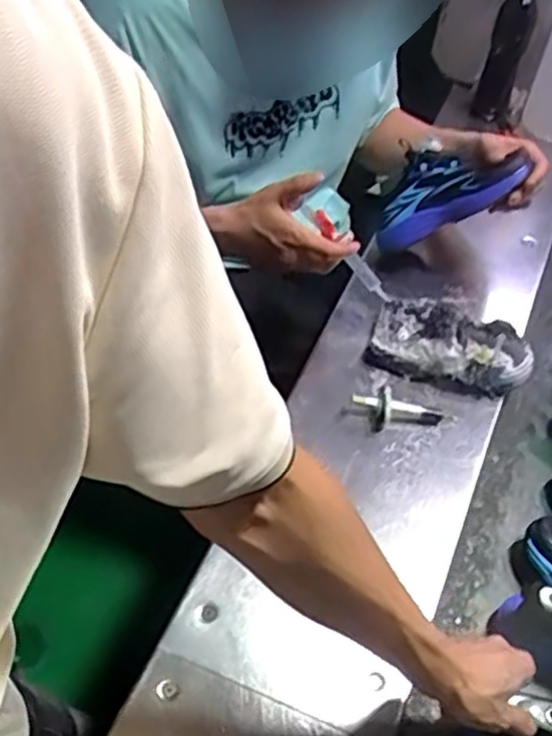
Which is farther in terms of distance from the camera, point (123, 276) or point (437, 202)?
point (437, 202)

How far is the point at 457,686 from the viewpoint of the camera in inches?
20.33

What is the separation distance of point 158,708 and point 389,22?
100.9 centimetres

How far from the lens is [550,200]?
3.902 ft

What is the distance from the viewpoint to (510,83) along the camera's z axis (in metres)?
1.26

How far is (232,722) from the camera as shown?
2.150 ft

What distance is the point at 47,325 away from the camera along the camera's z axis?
254 millimetres

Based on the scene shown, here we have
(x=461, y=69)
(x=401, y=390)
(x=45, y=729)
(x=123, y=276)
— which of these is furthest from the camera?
(x=461, y=69)

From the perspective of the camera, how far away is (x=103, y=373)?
0.950 ft

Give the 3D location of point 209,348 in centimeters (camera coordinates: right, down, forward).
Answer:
(-2.9, -0.8, 32.2)

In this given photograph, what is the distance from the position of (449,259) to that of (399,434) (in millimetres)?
326

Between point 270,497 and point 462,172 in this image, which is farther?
point 462,172

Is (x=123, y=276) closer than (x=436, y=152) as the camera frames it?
Yes

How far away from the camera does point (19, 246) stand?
236 millimetres

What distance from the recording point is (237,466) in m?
0.36

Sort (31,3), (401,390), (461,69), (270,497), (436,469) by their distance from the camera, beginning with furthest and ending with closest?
(461,69), (401,390), (436,469), (270,497), (31,3)

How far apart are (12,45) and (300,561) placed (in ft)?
1.03

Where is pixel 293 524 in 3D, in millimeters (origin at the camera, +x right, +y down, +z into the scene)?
(10, 91, 424)

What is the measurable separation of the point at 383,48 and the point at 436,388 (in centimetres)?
55.5

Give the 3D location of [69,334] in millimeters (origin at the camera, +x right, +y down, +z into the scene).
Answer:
(-71, -11, 258)

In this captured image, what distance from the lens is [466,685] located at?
521 millimetres

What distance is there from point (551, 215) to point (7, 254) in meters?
1.08

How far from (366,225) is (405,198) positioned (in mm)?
93
